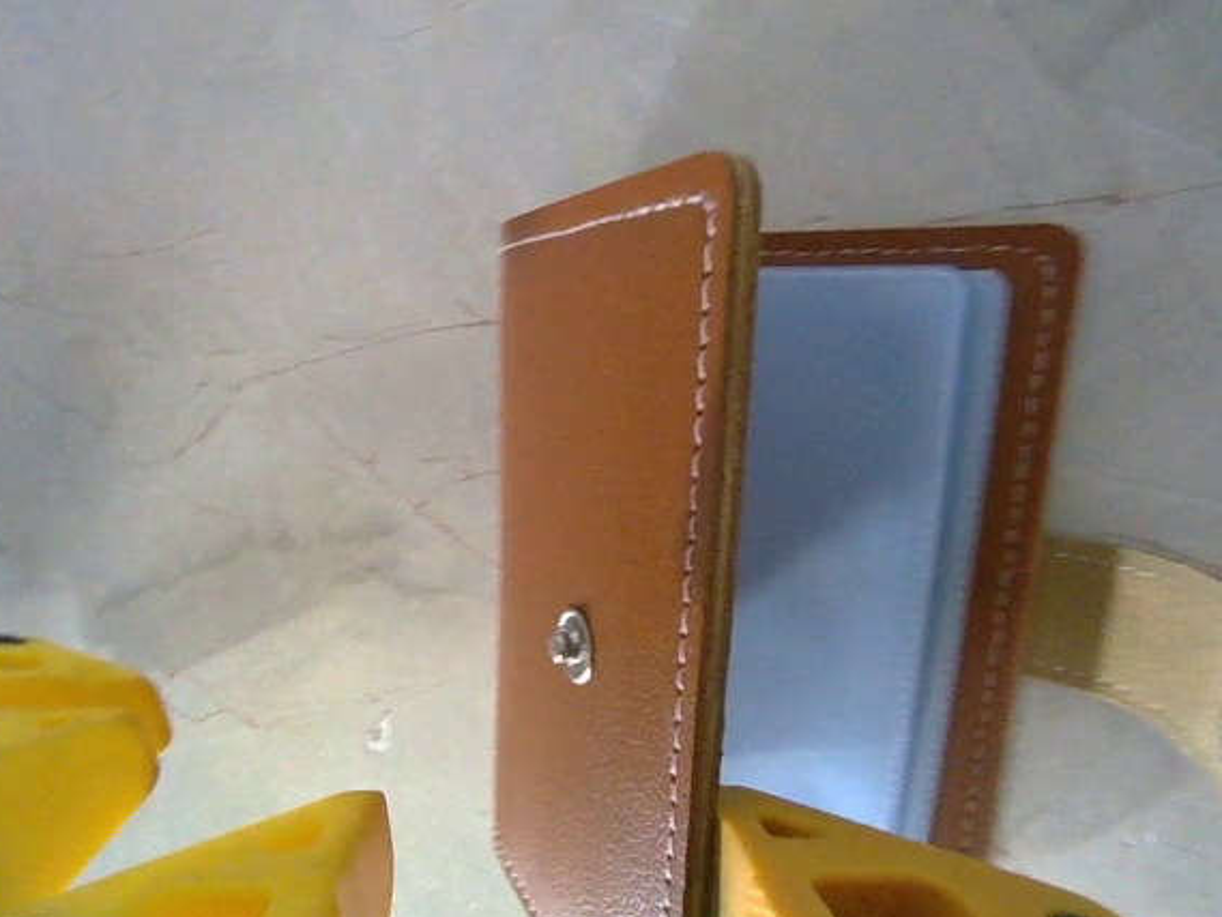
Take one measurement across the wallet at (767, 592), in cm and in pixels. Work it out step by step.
Real size ≈ 7.6 cm
Endpoints: (501, 589), (1028, 596)
Size in the image = √((1028 − 501)² + (596 − 589)²) = 527 px
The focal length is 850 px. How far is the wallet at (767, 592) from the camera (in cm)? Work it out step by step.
Distance = focal length × real size / size in the image = 850 × 7.6 / 527 = 12.3 cm
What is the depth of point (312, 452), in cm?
18.1
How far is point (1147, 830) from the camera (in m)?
0.120
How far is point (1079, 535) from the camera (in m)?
0.118
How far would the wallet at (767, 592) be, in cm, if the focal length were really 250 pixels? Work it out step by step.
Distance = focal length × real size / size in the image = 250 × 7.6 / 527 = 3.6 cm
